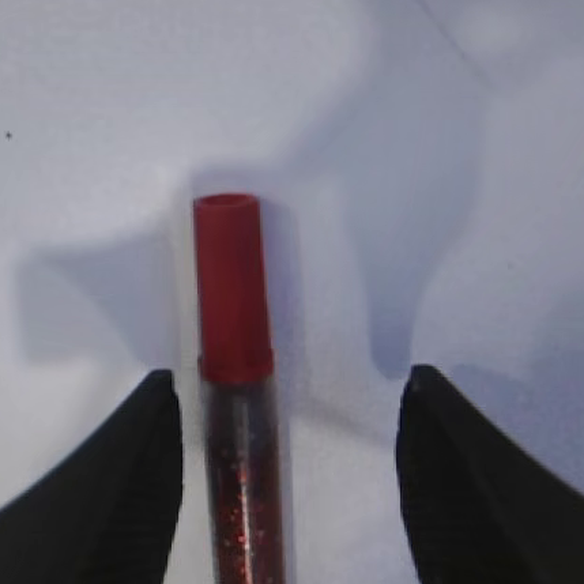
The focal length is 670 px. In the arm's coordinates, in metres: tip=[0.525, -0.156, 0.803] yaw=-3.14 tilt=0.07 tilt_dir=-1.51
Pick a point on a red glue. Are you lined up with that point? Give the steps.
Red glue: pixel (232, 300)
Where the gripper would land: (286, 373)
Offset right in the image ~ -0.009 m
Offset up in the image ~ 0.017 m
Image right, in the arm's axes = (cos(yaw), sin(yaw)) = (cos(-3.14), sin(-3.14)) = (-1.000, -0.002)
Image up, in the arm's axes = (-sin(yaw), cos(yaw)) = (0.002, -1.000)
Move = offset right * image right + offset up * image up = -0.009 * (-1.000, -0.002) + 0.017 * (0.002, -1.000) = (0.009, -0.017) m
Target = tip + move = (0.525, -0.156) + (0.009, -0.017) = (0.534, -0.173) m
Length of the move = sqrt(0.009**2 + (-0.017)**2) = 0.019 m
Lined up (within 0.02 m)? 0.019 < 0.02, so yes
